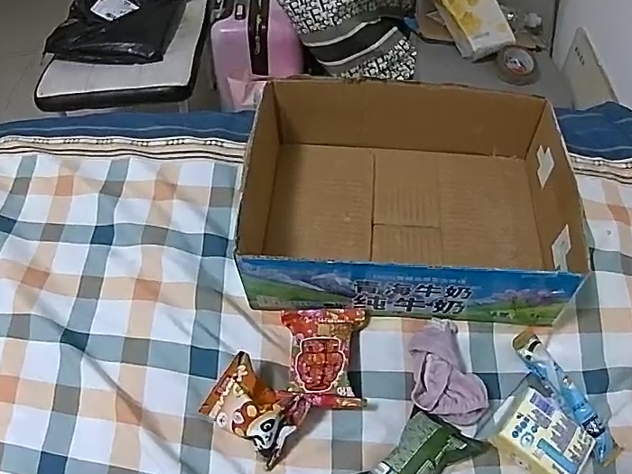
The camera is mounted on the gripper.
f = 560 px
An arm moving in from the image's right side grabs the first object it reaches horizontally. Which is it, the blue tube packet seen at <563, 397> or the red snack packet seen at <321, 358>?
The blue tube packet.

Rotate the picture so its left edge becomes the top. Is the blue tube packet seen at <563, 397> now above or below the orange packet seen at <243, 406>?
Below.

